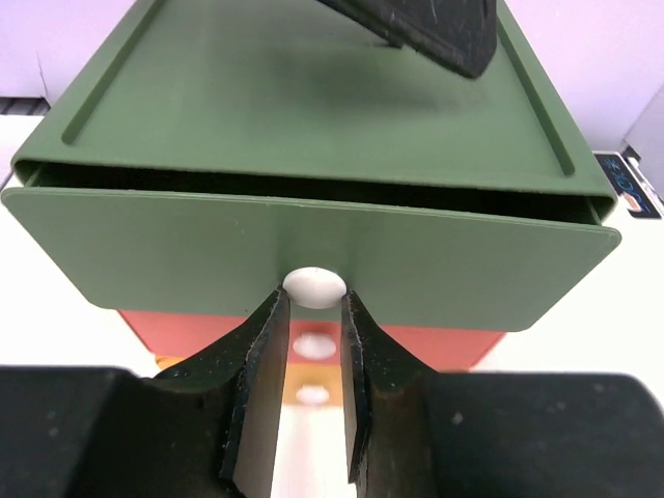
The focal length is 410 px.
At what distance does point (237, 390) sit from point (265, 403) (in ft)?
0.095

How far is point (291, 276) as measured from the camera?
145mm

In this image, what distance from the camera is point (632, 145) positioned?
0.525 metres

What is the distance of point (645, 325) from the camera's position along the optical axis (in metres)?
0.352

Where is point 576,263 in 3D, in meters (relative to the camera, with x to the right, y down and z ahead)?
(0.083, 0.003, 0.137)

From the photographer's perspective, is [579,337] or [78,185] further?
[579,337]

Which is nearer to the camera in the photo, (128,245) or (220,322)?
(128,245)

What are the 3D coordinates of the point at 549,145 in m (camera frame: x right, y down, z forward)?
(0.076, -0.039, 0.142)

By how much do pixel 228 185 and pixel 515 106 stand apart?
112mm

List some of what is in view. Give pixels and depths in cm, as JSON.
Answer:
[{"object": "red drawer", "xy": [208, 329], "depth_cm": 19.1}]

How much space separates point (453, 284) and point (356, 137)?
0.063 meters

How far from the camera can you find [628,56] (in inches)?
18.08

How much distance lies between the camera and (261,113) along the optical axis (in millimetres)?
143

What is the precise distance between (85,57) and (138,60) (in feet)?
1.266

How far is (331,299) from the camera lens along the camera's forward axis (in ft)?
0.490

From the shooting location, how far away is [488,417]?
1.25 inches

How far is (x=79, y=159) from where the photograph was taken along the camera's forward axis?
121 millimetres

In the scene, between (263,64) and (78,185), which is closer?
(78,185)
